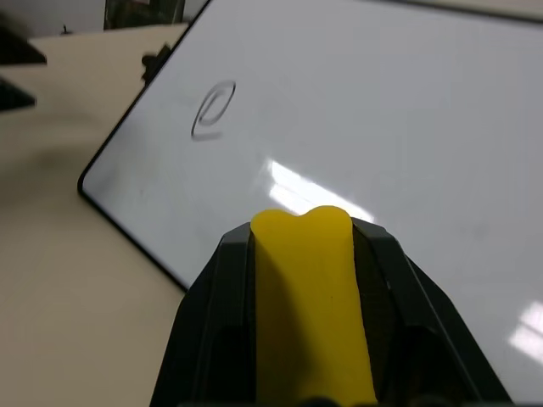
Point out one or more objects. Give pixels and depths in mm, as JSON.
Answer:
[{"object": "eraser", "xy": [310, 287], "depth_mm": 85}, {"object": "drawing", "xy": [213, 108], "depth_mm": 222}]

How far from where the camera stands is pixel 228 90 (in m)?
0.222

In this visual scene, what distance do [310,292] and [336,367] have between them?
1.8 cm

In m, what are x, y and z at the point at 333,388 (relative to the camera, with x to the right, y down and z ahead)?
(0.015, 0.041, 0.073)

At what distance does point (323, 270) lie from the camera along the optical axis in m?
0.087

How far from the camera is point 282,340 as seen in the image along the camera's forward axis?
0.261ft

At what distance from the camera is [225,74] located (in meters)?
0.227

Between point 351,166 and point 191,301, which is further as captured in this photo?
point 351,166

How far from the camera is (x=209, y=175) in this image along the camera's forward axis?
0.205 m

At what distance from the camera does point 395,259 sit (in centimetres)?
7.4

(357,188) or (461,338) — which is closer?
(461,338)

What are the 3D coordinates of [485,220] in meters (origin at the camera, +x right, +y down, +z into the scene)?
(0.091, 0.007, 0.139)

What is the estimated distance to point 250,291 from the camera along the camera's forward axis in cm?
7.3

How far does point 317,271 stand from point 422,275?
2.5 cm

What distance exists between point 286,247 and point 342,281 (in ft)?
0.056

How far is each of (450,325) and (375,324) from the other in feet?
0.051

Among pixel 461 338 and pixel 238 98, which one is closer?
pixel 461 338

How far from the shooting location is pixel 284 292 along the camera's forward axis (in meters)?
0.085
